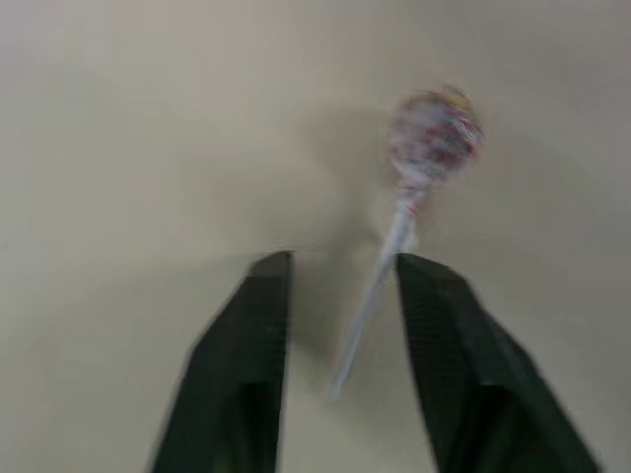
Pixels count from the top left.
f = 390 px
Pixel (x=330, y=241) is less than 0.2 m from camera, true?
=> yes
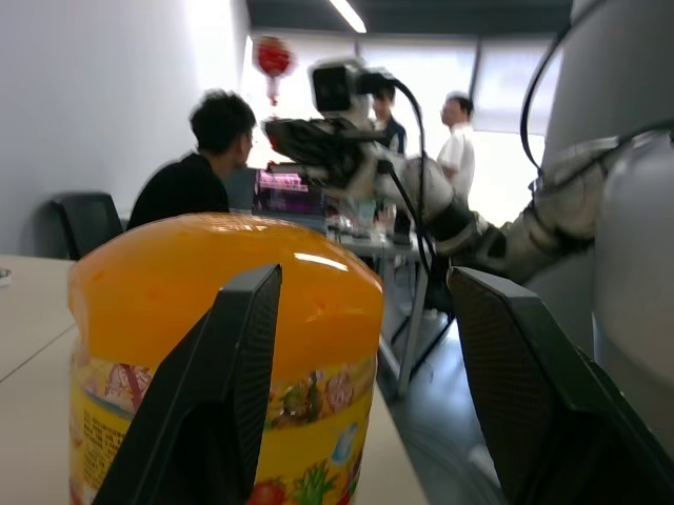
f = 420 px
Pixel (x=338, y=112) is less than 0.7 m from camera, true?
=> yes
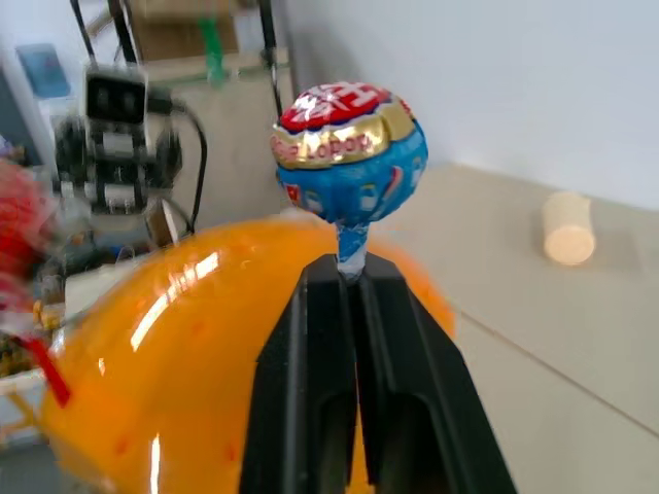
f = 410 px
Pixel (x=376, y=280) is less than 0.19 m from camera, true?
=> yes
